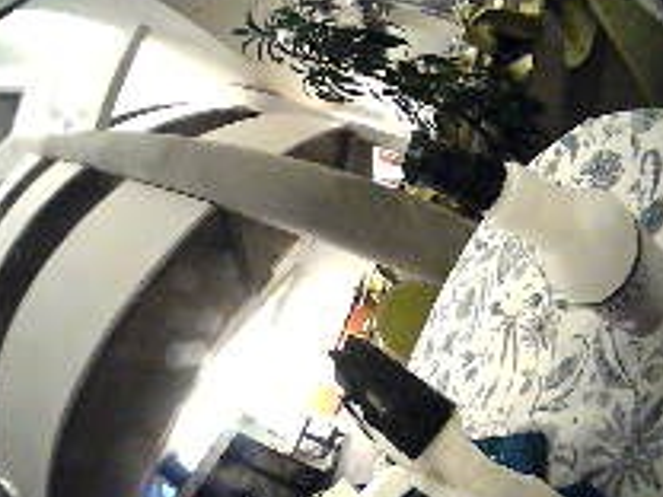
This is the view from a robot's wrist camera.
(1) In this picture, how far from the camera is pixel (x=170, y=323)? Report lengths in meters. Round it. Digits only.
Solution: 1.9
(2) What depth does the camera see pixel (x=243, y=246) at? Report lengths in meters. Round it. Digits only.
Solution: 2.6
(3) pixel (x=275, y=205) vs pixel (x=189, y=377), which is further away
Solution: pixel (x=189, y=377)
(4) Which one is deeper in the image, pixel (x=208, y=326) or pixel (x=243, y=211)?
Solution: pixel (x=208, y=326)
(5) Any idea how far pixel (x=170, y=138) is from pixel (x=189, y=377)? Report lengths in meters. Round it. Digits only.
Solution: 2.7
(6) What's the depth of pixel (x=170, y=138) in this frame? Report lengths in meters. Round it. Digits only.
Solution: 2.0
